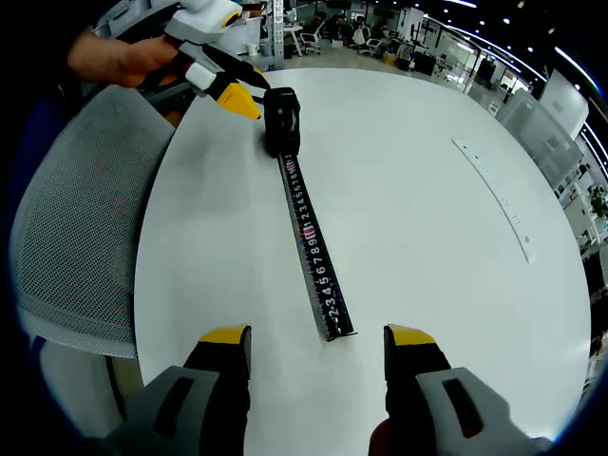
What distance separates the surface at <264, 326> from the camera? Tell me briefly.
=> Maybe 166 mm.
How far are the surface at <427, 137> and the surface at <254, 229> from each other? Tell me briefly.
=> Around 361 mm.
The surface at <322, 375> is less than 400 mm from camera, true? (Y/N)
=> Y
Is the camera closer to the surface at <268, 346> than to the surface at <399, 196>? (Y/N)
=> Y
